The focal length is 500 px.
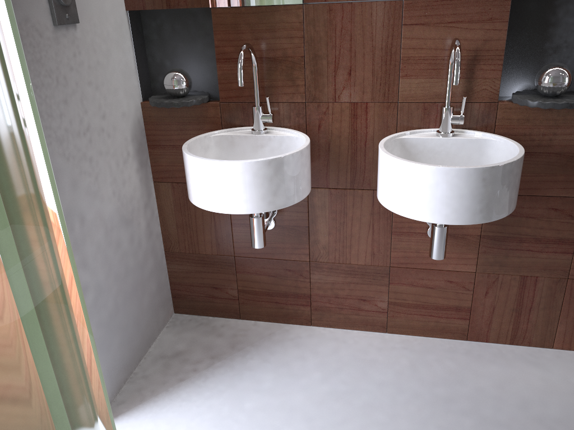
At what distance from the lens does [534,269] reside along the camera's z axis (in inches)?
71.3

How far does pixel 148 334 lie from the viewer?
2.02 m

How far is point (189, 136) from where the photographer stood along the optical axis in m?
1.88

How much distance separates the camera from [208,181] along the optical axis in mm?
1484

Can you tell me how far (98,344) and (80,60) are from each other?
0.92m

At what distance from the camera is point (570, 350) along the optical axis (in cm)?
191

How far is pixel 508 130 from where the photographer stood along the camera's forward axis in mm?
1636

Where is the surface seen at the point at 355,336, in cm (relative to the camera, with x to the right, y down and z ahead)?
(28, 50, 205)

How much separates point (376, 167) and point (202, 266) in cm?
85

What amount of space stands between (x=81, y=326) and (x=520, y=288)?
1.84m

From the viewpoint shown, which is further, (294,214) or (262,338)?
(262,338)

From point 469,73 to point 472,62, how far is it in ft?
0.12

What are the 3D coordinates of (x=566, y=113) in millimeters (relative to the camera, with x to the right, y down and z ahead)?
(887, -321, 1578)

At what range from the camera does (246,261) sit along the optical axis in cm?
206

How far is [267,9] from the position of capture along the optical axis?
164 centimetres

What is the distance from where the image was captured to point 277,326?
214 centimetres

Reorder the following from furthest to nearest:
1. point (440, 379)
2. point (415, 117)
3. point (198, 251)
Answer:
point (198, 251)
point (440, 379)
point (415, 117)

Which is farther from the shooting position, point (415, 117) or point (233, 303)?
point (233, 303)

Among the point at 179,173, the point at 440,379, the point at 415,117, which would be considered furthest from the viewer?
the point at 179,173

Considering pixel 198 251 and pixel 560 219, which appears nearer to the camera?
pixel 560 219

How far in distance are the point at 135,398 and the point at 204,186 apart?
33.4 inches

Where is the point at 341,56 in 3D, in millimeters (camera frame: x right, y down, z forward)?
(179, -527, 1649)

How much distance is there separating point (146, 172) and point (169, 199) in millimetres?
143
